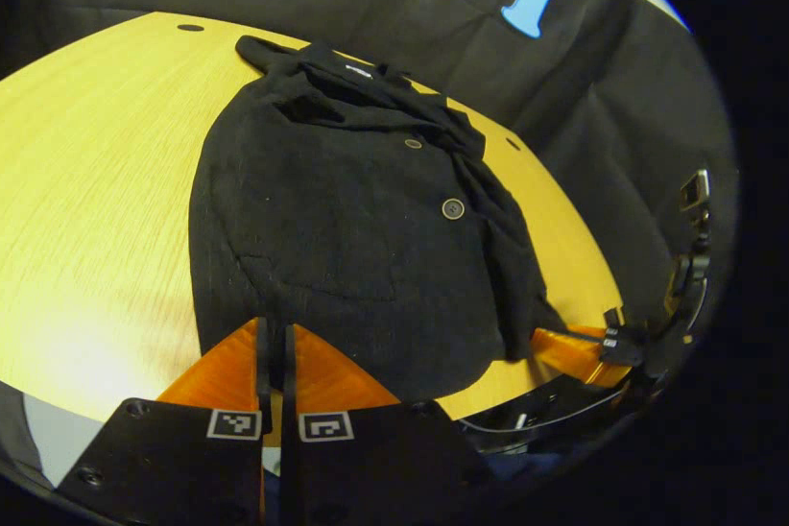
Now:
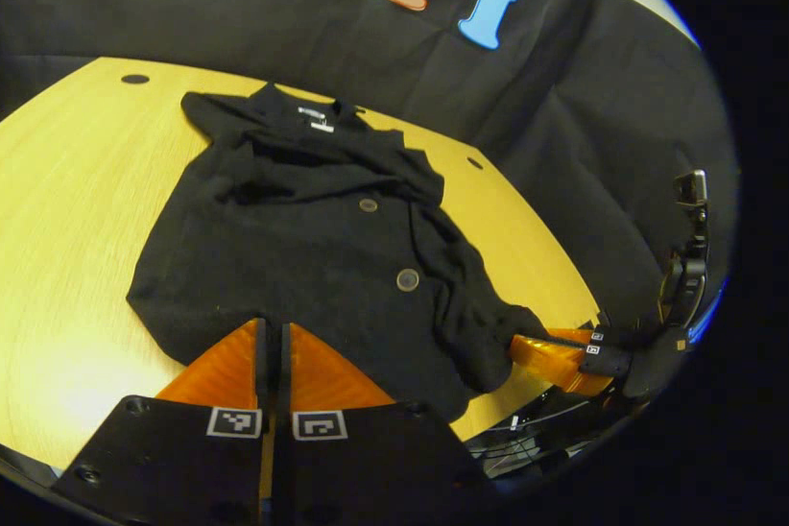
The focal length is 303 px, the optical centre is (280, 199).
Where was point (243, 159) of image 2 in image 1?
[297, 83]
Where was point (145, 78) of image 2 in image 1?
[200, 27]
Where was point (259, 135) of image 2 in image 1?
[312, 68]
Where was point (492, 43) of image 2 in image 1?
[534, 33]
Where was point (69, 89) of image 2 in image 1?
[125, 30]
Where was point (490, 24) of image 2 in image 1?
[532, 14]
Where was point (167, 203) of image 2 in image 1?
[220, 111]
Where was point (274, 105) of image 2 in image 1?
[323, 57]
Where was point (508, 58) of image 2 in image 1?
[549, 49]
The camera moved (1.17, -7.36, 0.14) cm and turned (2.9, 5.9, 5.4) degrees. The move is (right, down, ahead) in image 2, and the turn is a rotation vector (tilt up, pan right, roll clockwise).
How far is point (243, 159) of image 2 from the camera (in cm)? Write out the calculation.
In image 1: (297, 83)
Lens distortion: too large to triangulate
Depth by eye ≈ 28.5 cm
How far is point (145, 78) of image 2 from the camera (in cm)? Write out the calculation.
In image 1: (200, 27)
Lens distortion: too large to triangulate
Depth by eye ≈ 46.6 cm
